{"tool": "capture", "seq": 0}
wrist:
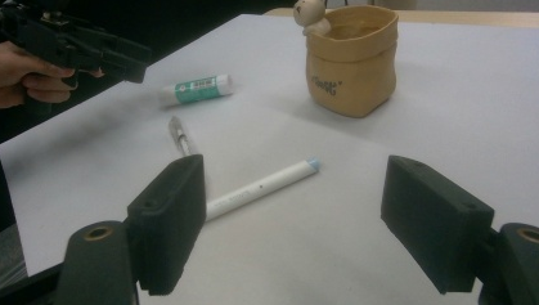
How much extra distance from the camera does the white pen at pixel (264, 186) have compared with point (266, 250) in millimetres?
29
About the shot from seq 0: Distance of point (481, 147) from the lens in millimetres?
206
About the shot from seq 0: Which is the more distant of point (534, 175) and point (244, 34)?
point (244, 34)
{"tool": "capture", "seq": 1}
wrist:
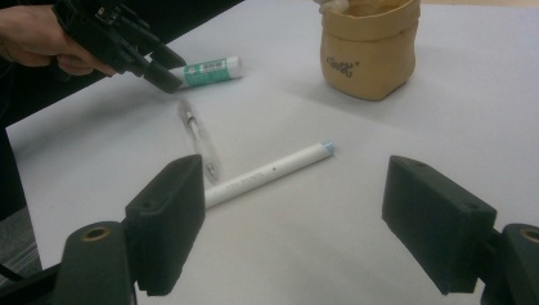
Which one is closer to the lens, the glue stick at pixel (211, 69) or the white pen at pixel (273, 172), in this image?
white pen
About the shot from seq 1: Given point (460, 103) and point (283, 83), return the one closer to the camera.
point (460, 103)
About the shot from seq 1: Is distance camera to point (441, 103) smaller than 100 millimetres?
no
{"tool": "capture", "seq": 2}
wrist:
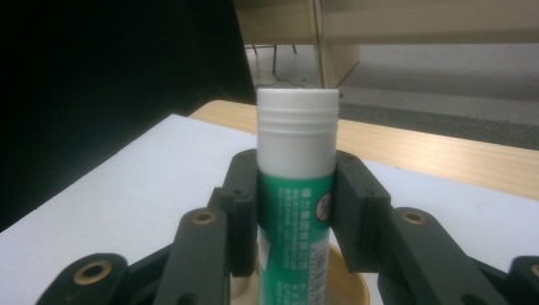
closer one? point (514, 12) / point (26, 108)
point (26, 108)
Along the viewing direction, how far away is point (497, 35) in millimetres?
1189
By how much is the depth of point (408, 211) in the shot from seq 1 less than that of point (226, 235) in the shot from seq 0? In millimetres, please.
117
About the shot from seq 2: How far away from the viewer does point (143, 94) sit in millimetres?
1116
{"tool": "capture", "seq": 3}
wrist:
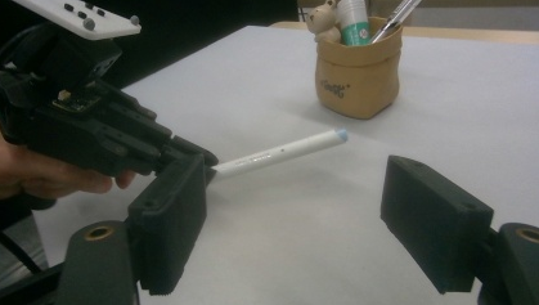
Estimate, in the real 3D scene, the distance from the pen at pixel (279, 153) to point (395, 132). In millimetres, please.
119
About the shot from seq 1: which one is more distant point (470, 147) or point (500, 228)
point (470, 147)
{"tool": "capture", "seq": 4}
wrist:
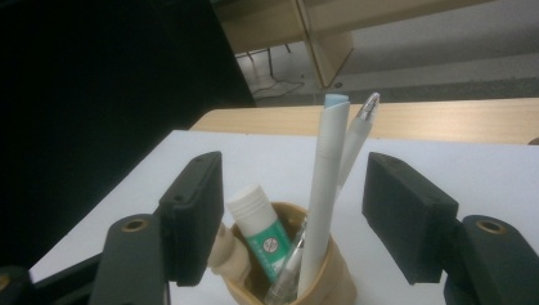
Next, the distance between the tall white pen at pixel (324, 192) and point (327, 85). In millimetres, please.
1740
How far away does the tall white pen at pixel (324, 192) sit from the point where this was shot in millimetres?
137
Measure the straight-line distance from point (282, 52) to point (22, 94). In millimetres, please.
2005
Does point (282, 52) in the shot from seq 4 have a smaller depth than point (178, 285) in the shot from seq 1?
no
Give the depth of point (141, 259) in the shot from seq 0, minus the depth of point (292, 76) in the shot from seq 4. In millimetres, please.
-2016
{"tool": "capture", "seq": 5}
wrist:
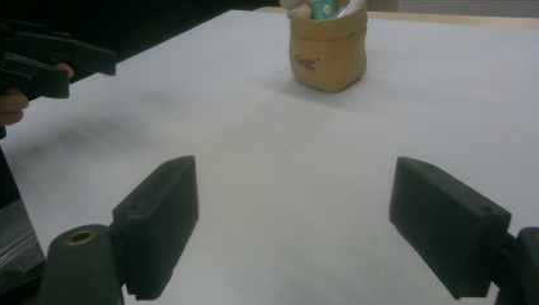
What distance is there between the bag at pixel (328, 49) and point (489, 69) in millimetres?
168
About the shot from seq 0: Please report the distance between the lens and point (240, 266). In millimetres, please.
183
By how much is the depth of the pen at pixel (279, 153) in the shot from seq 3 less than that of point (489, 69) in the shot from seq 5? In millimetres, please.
68
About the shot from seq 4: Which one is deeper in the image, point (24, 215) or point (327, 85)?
point (327, 85)
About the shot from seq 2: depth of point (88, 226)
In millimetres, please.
329
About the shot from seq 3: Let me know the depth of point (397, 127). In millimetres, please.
263
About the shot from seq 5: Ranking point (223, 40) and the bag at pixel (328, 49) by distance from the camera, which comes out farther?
point (223, 40)
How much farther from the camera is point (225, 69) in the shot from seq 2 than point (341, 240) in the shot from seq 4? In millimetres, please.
1071
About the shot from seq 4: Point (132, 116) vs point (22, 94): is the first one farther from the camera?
yes
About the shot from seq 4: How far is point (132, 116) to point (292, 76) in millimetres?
1259
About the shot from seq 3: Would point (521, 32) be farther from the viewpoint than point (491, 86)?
yes
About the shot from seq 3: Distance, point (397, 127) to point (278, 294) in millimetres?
184
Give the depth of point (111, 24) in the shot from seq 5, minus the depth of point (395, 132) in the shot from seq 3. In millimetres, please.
812
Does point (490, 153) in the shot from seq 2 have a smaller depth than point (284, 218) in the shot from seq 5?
no
